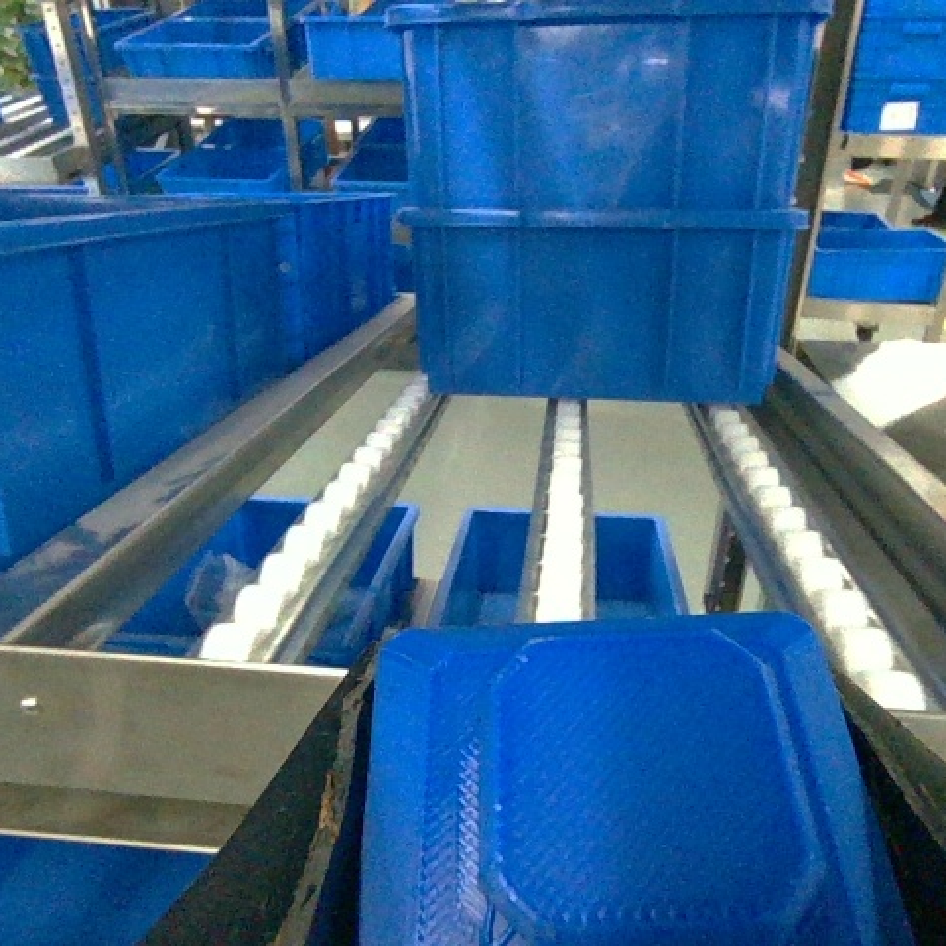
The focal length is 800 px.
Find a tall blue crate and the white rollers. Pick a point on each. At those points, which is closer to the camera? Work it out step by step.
Tall blue crate: at (602, 198), depth ≈ 68.0 cm
White rollers: at (562, 513), depth ≈ 51.8 cm
Compare the depths: 51.8 < 68.0
Closer: white rollers
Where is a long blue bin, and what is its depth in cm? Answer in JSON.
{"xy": [79, 375], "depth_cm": 46.1}
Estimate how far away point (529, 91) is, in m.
0.654
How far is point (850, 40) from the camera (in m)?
0.825
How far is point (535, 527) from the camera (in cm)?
49.6
